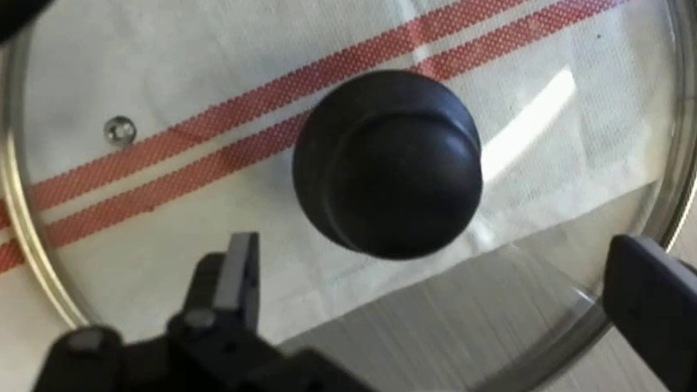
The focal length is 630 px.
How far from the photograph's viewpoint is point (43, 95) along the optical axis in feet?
0.671

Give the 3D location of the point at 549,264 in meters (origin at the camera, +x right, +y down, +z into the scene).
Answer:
(0.079, 0.027, 0.256)

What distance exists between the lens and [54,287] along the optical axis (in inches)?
8.68

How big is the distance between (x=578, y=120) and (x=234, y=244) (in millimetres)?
151

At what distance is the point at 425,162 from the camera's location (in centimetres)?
17.3

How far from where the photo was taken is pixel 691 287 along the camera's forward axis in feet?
0.441

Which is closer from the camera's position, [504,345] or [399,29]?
[399,29]

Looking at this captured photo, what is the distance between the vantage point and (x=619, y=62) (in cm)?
23.5

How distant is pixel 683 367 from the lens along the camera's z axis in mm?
135

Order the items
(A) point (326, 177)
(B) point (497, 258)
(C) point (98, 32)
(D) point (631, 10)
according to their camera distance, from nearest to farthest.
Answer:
(A) point (326, 177), (C) point (98, 32), (D) point (631, 10), (B) point (497, 258)

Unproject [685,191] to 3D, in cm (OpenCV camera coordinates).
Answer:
(12.9, -0.2, 25.1)

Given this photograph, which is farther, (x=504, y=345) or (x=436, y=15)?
(x=504, y=345)

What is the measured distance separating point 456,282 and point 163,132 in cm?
12.5

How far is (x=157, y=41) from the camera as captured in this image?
0.673ft

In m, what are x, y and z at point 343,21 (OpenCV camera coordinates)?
(-0.002, -0.059, 0.213)

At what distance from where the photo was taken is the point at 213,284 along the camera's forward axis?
131 millimetres

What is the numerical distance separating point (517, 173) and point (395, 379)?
0.096 m

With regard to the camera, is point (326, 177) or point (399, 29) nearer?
point (326, 177)

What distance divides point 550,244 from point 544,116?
52 millimetres

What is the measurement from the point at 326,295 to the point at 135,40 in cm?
11.5

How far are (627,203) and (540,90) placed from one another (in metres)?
0.060

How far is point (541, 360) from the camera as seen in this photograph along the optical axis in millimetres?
268

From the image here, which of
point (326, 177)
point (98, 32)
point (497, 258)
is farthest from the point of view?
point (497, 258)
